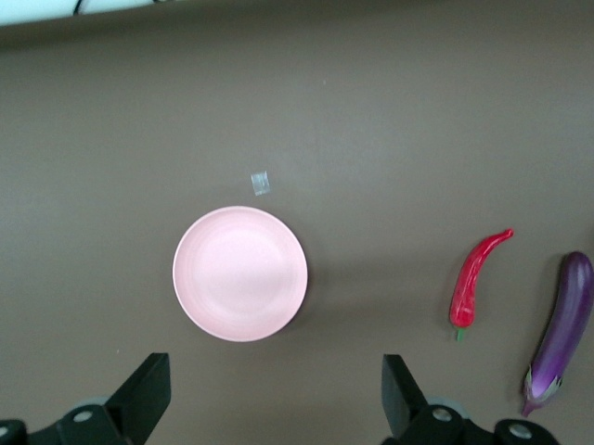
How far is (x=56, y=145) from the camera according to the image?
1.823 ft

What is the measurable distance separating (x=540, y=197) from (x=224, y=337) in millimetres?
502

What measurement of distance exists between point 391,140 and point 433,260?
18.6 centimetres

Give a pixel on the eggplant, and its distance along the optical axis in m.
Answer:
[561,328], 0.493 m

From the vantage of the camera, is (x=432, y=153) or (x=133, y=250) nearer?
(x=432, y=153)

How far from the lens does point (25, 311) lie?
1.884ft

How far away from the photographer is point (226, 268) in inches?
21.29

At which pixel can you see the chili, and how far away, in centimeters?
(466, 295), 50.4 centimeters

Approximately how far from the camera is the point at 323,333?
54.3cm

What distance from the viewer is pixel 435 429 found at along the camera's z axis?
9.7 cm

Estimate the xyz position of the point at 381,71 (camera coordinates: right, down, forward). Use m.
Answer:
(0.119, -0.224, 0.518)

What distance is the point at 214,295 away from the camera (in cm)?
54.5

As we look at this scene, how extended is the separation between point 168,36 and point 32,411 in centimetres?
63.5

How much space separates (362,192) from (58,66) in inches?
19.88

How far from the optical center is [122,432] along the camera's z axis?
108mm

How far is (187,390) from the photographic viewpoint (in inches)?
22.17

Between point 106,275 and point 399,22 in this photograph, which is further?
point 106,275

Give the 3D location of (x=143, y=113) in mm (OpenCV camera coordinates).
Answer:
(-238, -172, 544)
